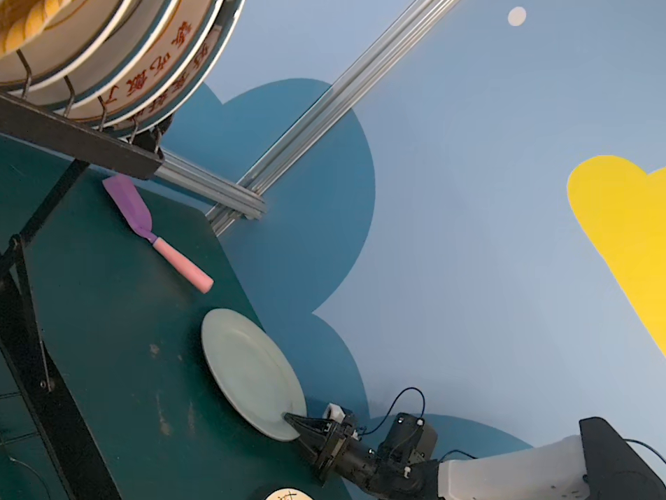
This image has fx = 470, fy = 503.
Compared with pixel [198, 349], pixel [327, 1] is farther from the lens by 0.144 meters.
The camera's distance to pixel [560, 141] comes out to 0.789 meters.
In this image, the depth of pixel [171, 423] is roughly 0.503 meters.
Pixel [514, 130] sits 0.817 meters from the camera.
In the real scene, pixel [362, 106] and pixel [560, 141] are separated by 0.332 meters, point to point.
